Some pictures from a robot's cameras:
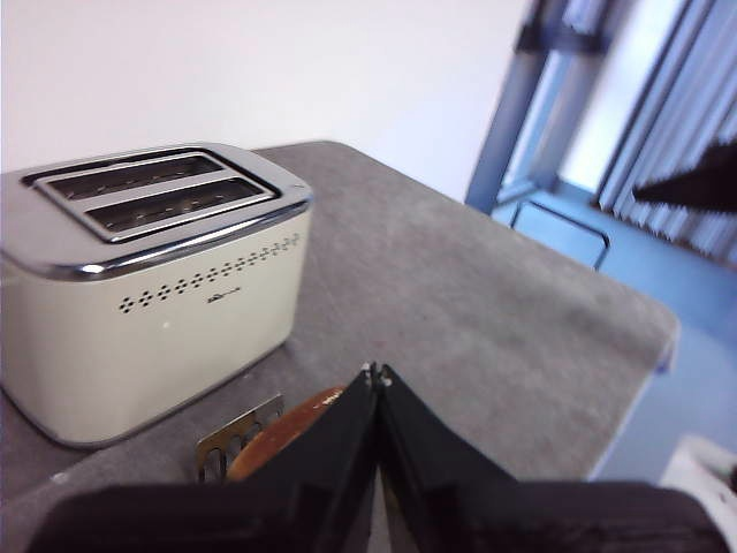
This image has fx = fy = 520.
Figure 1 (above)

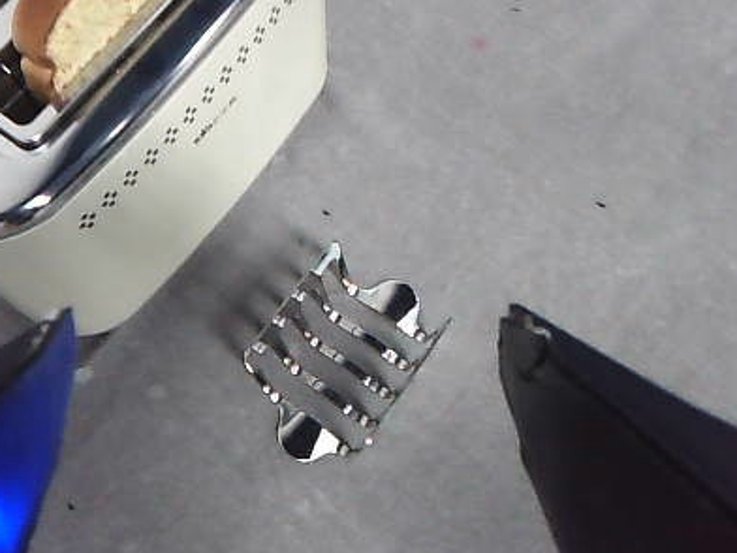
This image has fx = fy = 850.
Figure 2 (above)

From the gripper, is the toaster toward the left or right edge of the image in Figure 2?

Left.

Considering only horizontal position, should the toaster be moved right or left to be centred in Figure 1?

Right.

